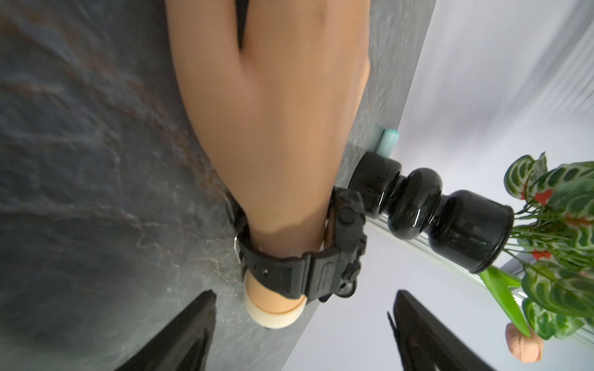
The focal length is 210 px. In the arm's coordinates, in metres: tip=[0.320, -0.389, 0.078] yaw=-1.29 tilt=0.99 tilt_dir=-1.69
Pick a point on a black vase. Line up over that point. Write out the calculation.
Black vase: pixel (427, 212)
Where the gripper would land: (286, 289)
Offset right in the image: about 0.206 m
Offset up in the image: about -0.119 m, ignoring height (the point only appears above the landing spot because of the viewpoint)
Image right, in the arm's axes = (cos(yaw), sin(yaw)) = (cos(-1.29), sin(-1.29)) = (0.277, -0.961)
Image up, in the arm's axes = (-sin(yaw), cos(yaw)) = (0.961, 0.277)
Move = offset right * image right + offset up * image up = 0.206 * (0.277, -0.961) + (-0.119) * (0.961, 0.277) = (-0.057, -0.231) m
Target = tip + move = (0.320, -0.389) + (-0.057, -0.231) = (0.263, -0.620) m
Length of the move = sqrt((-0.057)^2 + (-0.231)^2) = 0.238 m
Lined up before the move (within 0.02 m)? 0.238 >= 0.02, so no
